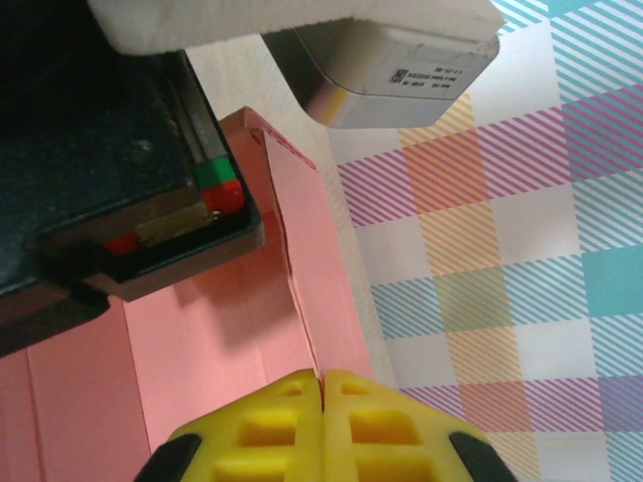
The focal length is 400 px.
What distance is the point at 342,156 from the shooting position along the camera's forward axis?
0.510 m

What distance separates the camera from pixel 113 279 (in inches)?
2.08

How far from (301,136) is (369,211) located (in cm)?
16.4

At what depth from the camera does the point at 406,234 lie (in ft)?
1.706

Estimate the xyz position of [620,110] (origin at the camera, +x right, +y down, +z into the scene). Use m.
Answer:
(0.320, -0.139, 0.412)

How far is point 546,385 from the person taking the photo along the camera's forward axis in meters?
0.534

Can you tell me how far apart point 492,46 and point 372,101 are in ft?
0.096

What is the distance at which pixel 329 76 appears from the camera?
73 millimetres

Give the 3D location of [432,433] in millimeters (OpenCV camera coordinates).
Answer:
(19, 31, 63)

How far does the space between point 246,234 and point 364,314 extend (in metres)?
0.439

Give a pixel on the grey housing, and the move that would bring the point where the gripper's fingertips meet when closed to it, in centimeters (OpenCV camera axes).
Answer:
(372, 45), offset (0.8, -6.8, -2.7)

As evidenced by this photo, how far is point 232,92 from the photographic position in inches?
11.39

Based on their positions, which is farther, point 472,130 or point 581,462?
point 581,462

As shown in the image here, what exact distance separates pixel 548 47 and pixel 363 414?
18.82 inches

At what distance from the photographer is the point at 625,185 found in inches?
17.01

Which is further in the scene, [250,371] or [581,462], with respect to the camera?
[581,462]

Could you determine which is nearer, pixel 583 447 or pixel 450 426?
pixel 450 426

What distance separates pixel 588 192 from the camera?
444 mm
